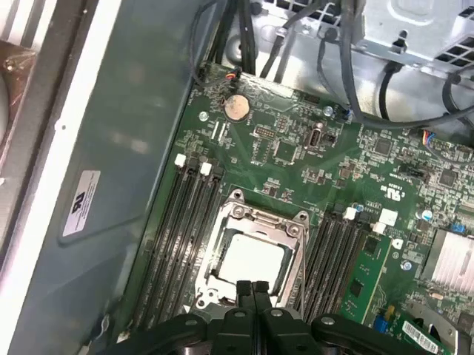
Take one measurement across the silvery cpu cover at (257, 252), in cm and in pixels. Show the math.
True size ~ 8.0 cm
Endpoints: (206, 248), (305, 256)
Size in the image = sqrt((305 - 206)**2 + (256 - 248)**2) = 99 px
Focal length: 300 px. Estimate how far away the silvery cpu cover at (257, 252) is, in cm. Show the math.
Depth = focal length * true size / size in the image = 300 * 8.0 / 99 = 24.2 cm
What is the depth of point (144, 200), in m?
0.223
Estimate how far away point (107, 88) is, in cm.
11.6
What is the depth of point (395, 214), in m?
0.237
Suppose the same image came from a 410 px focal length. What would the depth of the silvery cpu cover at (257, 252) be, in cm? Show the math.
Depth = focal length * true size / size in the image = 410 * 8.0 / 99 = 33.1 cm
